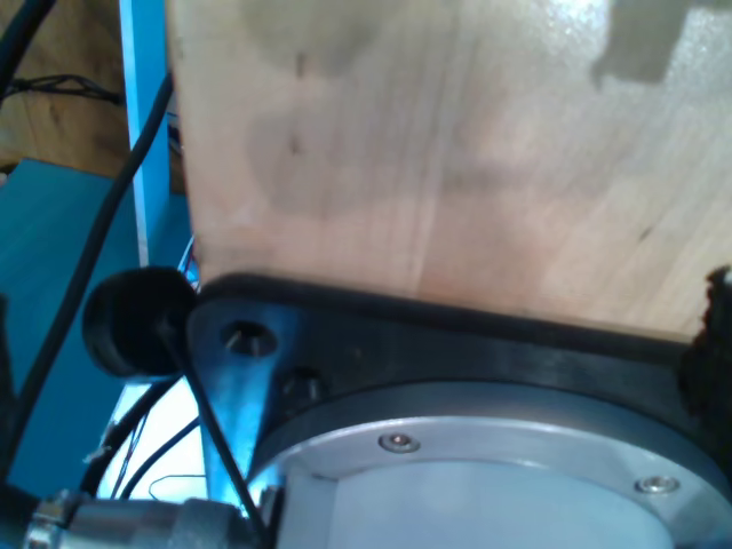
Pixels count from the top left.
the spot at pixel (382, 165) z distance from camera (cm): 11
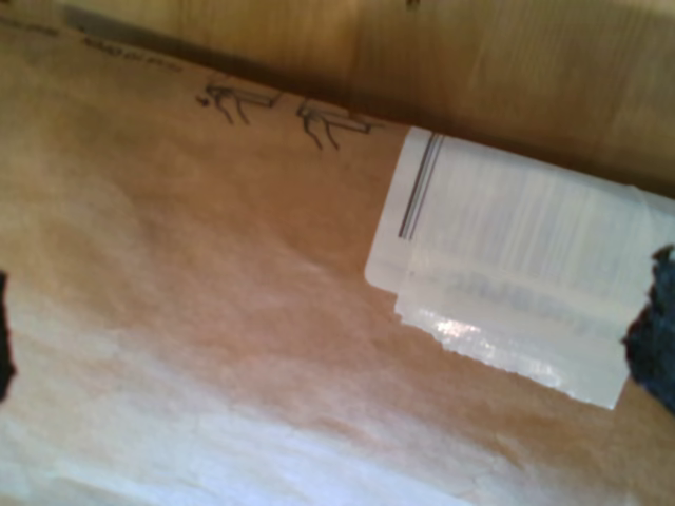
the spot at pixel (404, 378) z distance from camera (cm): 15
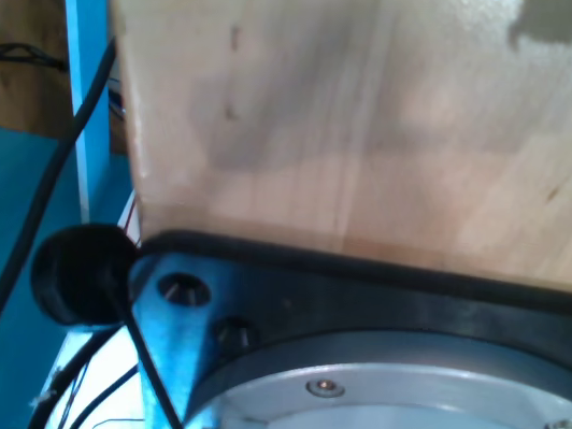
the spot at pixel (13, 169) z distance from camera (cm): 126
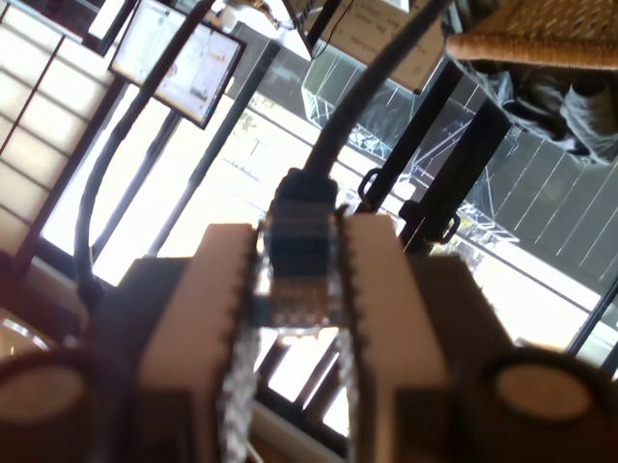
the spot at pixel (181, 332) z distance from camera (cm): 8
